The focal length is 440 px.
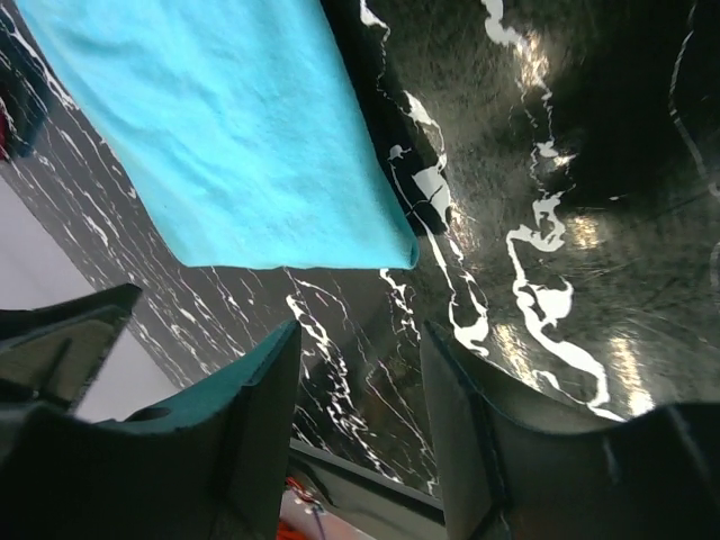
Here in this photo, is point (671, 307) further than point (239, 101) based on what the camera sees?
No

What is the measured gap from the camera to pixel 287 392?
12.3cm

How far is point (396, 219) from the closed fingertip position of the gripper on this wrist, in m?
0.05

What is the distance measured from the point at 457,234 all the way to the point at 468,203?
0.053 feet

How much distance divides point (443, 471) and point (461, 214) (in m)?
0.09

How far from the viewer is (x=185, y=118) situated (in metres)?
0.21

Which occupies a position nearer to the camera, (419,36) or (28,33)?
(419,36)

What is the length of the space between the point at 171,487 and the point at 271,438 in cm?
4.9

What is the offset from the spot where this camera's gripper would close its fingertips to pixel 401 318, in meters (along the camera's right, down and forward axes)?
(0.021, 0.004, 0.082)

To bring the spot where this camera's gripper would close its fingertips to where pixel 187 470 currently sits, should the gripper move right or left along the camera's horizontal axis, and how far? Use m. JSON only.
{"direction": "left", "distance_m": 0.021}

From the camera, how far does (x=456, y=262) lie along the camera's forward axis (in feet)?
0.60

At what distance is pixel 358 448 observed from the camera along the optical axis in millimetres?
388

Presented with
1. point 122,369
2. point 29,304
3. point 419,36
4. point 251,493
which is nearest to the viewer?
point 251,493

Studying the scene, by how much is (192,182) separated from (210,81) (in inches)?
2.93

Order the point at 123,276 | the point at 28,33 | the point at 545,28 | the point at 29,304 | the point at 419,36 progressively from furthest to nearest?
the point at 29,304
the point at 123,276
the point at 28,33
the point at 419,36
the point at 545,28

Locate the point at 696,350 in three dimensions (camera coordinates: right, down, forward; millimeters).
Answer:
(108, 25, 142)

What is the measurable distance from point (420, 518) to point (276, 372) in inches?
14.09

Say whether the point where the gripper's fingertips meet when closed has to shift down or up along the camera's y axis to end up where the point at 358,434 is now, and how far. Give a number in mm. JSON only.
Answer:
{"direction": "down", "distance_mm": 114}

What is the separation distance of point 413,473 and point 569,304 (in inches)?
9.36

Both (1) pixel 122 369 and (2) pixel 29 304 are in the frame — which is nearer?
(2) pixel 29 304

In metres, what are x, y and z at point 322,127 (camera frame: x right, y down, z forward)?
(-0.015, -0.053, 0.159)

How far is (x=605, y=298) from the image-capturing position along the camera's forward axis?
15.1cm

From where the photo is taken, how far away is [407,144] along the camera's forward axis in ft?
0.53

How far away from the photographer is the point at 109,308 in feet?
0.94

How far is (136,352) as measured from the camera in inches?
29.45

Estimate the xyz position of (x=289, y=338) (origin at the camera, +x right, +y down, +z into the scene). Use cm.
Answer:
(-2.2, 1.8, 12.8)

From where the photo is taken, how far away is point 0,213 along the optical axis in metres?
0.63
